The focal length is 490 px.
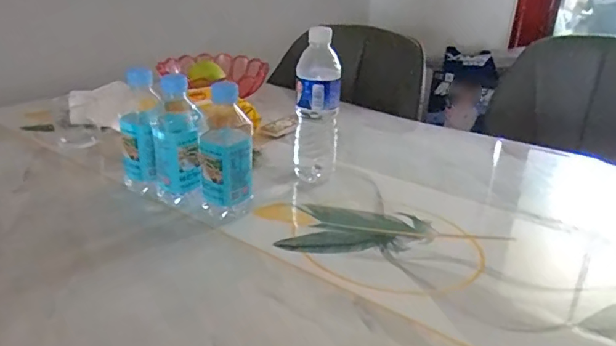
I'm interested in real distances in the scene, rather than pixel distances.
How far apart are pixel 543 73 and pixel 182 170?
46.31 inches

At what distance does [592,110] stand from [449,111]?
68.8 cm

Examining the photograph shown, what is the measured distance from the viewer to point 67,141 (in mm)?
886

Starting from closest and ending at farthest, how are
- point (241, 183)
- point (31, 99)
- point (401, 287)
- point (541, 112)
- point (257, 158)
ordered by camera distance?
point (401, 287) < point (241, 183) < point (257, 158) < point (31, 99) < point (541, 112)

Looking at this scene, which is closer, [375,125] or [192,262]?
[192,262]

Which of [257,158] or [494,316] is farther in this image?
[257,158]

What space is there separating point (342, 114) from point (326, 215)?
451mm

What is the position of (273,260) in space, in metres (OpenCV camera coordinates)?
(-0.040, 0.101, 0.567)

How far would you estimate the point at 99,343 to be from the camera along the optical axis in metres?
0.43

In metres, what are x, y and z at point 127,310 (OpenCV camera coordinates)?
(-0.176, 0.134, 0.474)

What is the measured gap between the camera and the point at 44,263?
0.55m

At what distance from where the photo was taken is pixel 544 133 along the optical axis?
1425 mm

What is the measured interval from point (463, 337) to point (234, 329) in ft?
0.71

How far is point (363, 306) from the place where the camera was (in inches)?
19.66

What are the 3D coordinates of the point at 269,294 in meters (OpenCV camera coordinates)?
(-0.040, 0.125, 0.500)

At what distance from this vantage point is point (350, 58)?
4.299 feet

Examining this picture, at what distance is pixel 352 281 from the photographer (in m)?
0.54

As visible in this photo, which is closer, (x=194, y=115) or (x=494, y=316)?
(x=494, y=316)

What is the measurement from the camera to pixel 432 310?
500 millimetres

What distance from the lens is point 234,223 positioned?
63.7 centimetres

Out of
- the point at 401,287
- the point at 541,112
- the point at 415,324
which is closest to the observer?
the point at 415,324

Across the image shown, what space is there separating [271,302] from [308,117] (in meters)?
0.31

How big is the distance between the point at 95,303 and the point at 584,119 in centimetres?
137.5
